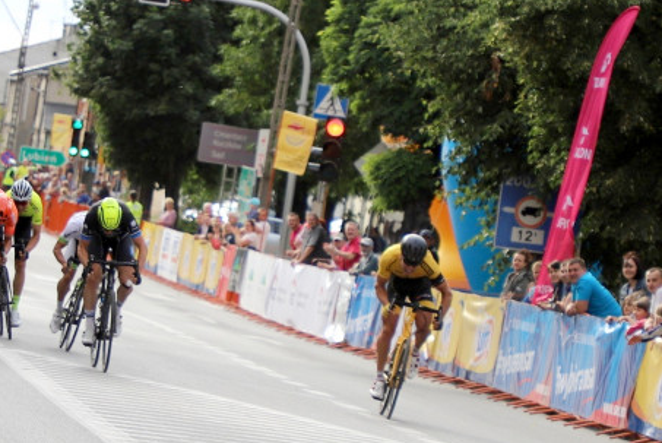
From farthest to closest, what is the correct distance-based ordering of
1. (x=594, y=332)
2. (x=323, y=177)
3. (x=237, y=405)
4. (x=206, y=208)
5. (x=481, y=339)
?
(x=206, y=208)
(x=323, y=177)
(x=481, y=339)
(x=594, y=332)
(x=237, y=405)

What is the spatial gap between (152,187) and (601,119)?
40187 mm

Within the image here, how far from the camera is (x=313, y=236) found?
34.5 m

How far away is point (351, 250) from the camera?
32.5 m

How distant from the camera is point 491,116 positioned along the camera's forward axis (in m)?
31.2

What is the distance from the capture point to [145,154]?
6378 cm

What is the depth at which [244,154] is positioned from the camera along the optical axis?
4574cm

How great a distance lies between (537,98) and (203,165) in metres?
40.1

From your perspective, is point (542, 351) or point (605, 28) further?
point (605, 28)

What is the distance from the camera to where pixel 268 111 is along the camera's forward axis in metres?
57.9

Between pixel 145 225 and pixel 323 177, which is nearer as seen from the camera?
pixel 323 177

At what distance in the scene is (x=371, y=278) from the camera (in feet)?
92.1

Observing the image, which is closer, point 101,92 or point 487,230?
point 487,230

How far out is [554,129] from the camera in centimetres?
2834

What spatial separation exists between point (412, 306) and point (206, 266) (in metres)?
23.6

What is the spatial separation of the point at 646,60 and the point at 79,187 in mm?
38504

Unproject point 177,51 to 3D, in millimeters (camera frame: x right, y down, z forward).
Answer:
(-5373, -5930, 62195)

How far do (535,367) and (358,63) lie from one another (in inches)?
918

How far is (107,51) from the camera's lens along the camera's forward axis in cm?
6200

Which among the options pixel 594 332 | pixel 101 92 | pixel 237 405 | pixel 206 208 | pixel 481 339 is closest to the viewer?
pixel 237 405

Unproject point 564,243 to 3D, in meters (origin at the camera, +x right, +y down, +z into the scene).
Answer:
(3.07, 0.29, 23.25)

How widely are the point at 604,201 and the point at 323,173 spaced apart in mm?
5505

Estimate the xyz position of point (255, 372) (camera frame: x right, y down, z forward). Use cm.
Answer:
(-85, 168, 1976)
